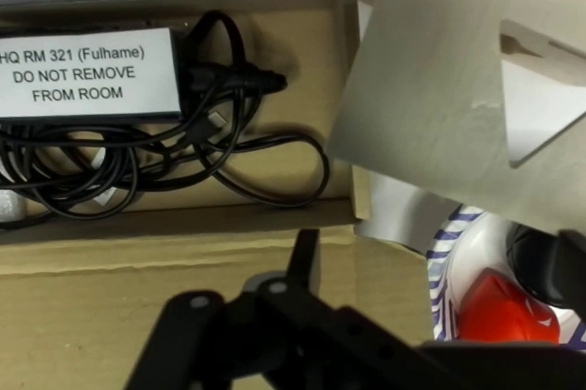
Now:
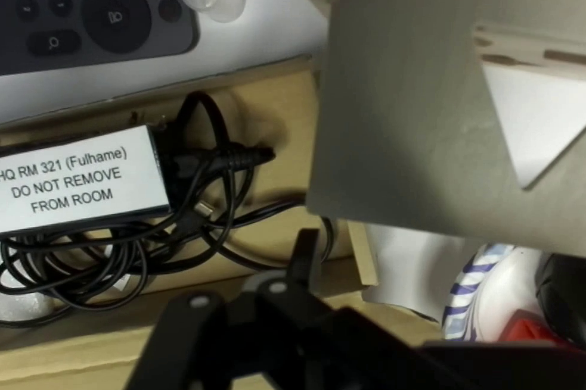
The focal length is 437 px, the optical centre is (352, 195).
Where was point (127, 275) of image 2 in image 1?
[113, 189]
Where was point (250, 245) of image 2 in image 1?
[245, 175]
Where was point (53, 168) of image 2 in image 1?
[63, 58]
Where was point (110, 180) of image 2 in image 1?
[123, 78]
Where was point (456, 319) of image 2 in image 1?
[436, 263]
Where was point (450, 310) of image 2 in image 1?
[432, 254]
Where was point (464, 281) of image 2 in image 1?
[448, 228]
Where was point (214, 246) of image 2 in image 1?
[210, 169]
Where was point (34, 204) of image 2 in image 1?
[36, 92]
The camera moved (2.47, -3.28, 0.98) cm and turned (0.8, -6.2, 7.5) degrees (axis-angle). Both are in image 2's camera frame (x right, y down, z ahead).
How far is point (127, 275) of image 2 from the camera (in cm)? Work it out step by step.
In image 1: (113, 189)
Lens distortion: small
Corrected for the turn = (113, 189) rotated by (-0.8, 6.2, -7.5) degrees = (173, 222)
Disparity in y = 222 - 275 = -53 px
Pixels from centre = 222 - 195 = 27 px
Depth = (focal length * move down - pixels from centre * move ahead) / disparity = (437 * (-3.28) - 27 * 0.98) / (-53) = (-1433.36 - 26.46) / (-53) = -1459.82 / (-53) = 27.5 cm
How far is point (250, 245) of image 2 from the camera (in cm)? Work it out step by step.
In image 1: (245, 175)
Lens distortion: small
Corrected for the turn = (245, 175) rotated by (-0.8, 6.2, -7.5) degrees = (293, 192)
Disparity in y = 192 - 245 = -53 px
Pixels from centre = 192 - 195 = -3 px
Depth = (focal length * move down - pixels from centre * move ahead) / disparity = (437 * (-3.28) - (-3) * 0.98) / (-53) = (-1433.36 - (-2.94)) / (-53) = -1430.42 / (-53) = 27.0 cm
